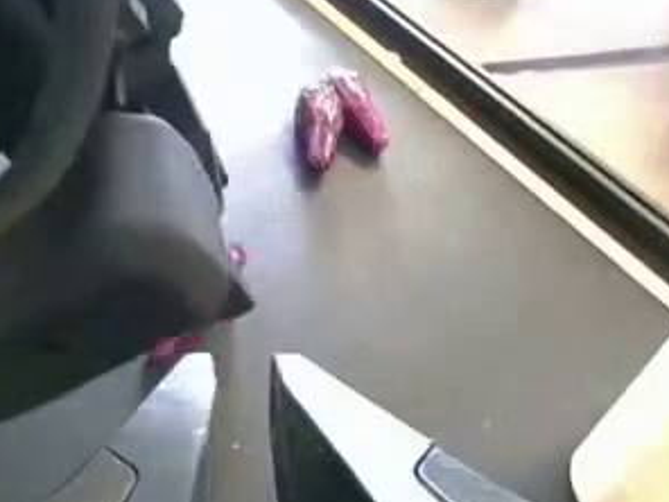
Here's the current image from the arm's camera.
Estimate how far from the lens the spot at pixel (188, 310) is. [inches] approx. 4.6 inches
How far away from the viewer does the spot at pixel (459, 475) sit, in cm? approx. 7.2 centimeters
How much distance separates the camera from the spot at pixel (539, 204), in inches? approx. 15.6 inches
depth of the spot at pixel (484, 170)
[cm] approx. 40.5 centimeters
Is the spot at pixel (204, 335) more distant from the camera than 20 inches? no
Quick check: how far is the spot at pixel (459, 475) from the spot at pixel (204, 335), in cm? approx. 19.2 centimeters
